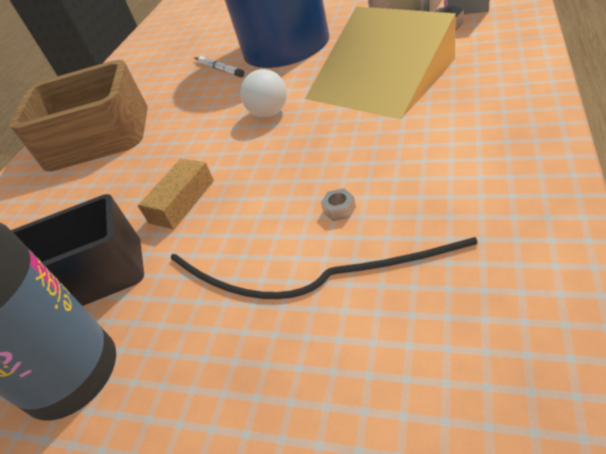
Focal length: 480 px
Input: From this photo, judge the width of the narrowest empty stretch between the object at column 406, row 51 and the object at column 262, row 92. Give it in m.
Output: 0.019
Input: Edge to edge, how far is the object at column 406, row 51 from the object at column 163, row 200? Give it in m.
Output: 0.120
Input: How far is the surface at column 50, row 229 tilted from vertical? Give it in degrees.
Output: 0
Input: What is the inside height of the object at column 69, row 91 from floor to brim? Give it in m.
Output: 0.041
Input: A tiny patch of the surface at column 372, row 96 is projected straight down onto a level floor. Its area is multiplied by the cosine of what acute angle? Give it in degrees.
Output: 23
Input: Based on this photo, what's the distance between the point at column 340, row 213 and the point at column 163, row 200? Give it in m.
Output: 0.126
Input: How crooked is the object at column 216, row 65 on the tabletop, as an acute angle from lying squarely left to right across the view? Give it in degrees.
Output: 45
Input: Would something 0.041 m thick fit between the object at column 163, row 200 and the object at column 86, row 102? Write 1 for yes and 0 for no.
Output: 1
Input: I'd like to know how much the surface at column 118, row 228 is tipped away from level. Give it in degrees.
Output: 90
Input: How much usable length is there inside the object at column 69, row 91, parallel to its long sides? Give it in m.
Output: 0.085
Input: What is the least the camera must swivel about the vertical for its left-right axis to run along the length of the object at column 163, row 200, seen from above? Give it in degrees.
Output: 64
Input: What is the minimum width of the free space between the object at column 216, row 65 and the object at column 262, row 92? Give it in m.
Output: 0.064
